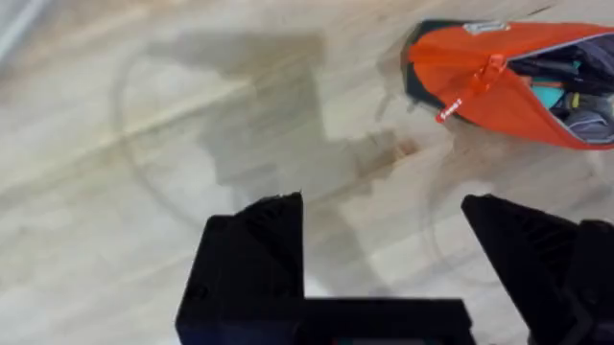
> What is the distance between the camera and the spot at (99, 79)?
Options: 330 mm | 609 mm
330 mm
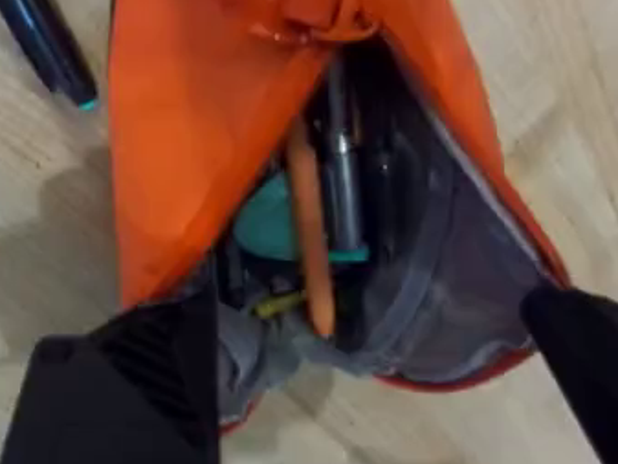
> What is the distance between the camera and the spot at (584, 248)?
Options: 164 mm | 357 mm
357 mm
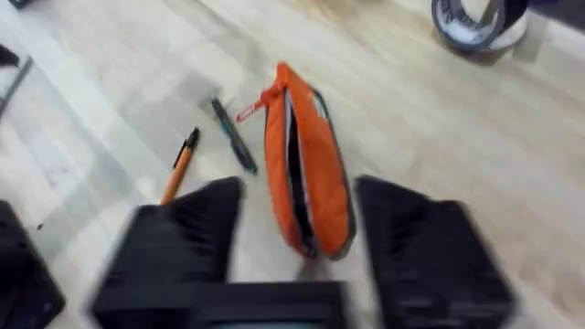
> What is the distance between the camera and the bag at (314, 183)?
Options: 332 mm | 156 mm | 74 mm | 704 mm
332 mm
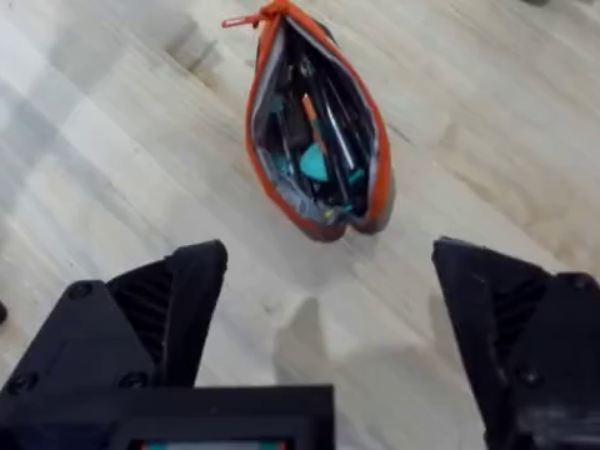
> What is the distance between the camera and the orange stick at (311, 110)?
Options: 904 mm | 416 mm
416 mm
